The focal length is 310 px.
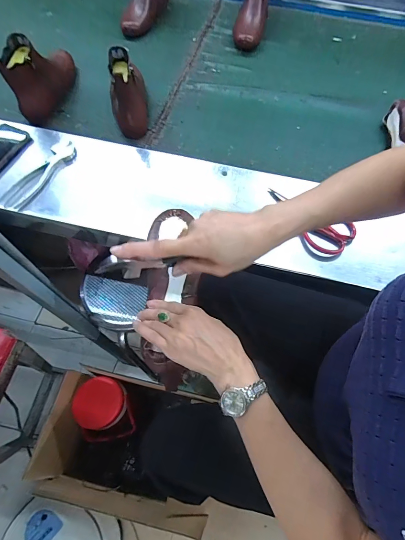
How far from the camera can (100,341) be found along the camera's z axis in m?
0.98

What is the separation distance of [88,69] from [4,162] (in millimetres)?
364

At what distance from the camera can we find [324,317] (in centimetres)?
55.9

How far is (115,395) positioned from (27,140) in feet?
2.25

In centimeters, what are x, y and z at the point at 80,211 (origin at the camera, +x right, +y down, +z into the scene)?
(-24.1, -11.3, 67.7)

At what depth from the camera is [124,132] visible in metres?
0.81

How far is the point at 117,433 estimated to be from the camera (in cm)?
94.7

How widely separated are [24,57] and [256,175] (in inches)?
21.76

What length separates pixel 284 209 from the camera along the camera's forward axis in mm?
341

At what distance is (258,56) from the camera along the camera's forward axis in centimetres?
91.3

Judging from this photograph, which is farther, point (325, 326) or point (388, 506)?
point (325, 326)

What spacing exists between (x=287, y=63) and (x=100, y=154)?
59.9 centimetres

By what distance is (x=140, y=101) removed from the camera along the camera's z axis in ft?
2.42

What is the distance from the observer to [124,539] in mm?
988

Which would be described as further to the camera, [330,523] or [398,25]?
[398,25]

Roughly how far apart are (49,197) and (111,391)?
0.56 meters

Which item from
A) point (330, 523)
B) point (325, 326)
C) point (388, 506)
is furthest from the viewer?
point (325, 326)

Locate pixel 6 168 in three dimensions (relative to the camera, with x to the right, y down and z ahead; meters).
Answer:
(-0.408, -0.209, 0.736)

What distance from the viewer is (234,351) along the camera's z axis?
34.6 centimetres

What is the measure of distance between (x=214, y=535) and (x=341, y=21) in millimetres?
1744

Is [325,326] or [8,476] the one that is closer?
[325,326]

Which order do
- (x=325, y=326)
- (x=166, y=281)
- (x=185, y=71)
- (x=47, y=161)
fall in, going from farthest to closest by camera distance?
(x=185, y=71) > (x=47, y=161) > (x=325, y=326) > (x=166, y=281)

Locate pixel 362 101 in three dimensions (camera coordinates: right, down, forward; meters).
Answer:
(0.434, -0.449, 0.818)
